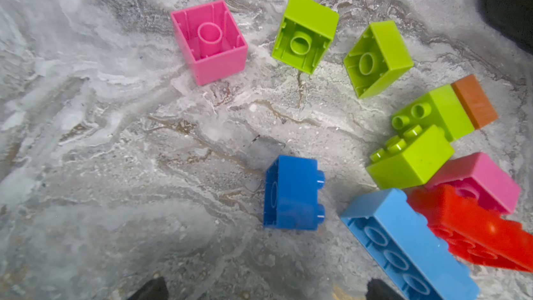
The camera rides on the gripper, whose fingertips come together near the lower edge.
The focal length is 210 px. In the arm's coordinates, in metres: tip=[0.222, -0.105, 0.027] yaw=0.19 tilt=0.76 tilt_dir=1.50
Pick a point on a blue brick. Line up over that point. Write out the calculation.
Blue brick: at (433, 279)
Going straight down, the gripper lands at: (256, 281)
Error right in the image ~ 0.080 m
Error up in the image ~ 0.004 m
Image right, in the arm's axes = (cos(yaw), sin(yaw)) = (cos(0.19), sin(0.19)) = (0.982, 0.189)
Image up, in the arm's axes = (-sin(yaw), cos(yaw)) = (-0.189, 0.982)
Move = error right * image right + error up * image up = 0.080 * (0.982, 0.189) + 0.004 * (-0.189, 0.982) = (0.078, 0.019) m
Target = tip + move = (0.222, -0.105) + (0.078, 0.019) = (0.300, -0.086) m
Length of the move = sqrt(0.078**2 + 0.019**2) = 0.080 m
Already lined up (within 0.02 m)? 0.080 >= 0.02, so no
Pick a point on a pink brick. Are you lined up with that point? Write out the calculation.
Pink brick: at (210, 38)
Going straight down, the gripper lands at: (256, 281)
Error right in the image ~ -0.032 m
Error up in the image ~ 0.127 m
Image right, in the arm's axes = (cos(yaw), sin(yaw)) = (cos(0.19), sin(0.19)) = (0.982, 0.189)
Image up, in the arm's axes = (-sin(yaw), cos(yaw)) = (-0.189, 0.982)
Move = error right * image right + error up * image up = -0.032 * (0.982, 0.189) + 0.127 * (-0.189, 0.982) = (-0.055, 0.119) m
Target = tip + move = (0.222, -0.105) + (-0.055, 0.119) = (0.167, 0.014) m
Length of the move = sqrt((-0.055)**2 + 0.119**2) = 0.131 m
Lined up (within 0.02 m)? 0.131 >= 0.02, so no
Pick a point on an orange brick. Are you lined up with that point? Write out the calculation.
Orange brick: at (480, 110)
Going straight down, the gripper lands at: (256, 281)
Error right in the image ~ 0.137 m
Error up in the image ~ 0.094 m
Image right, in the arm's axes = (cos(yaw), sin(yaw)) = (cos(0.19), sin(0.19)) = (0.982, 0.189)
Image up, in the arm's axes = (-sin(yaw), cos(yaw)) = (-0.189, 0.982)
Move = error right * image right + error up * image up = 0.137 * (0.982, 0.189) + 0.094 * (-0.189, 0.982) = (0.117, 0.118) m
Target = tip + move = (0.222, -0.105) + (0.117, 0.118) = (0.339, 0.013) m
Length of the move = sqrt(0.117**2 + 0.118**2) = 0.166 m
Lined up (within 0.02 m)? 0.166 >= 0.02, so no
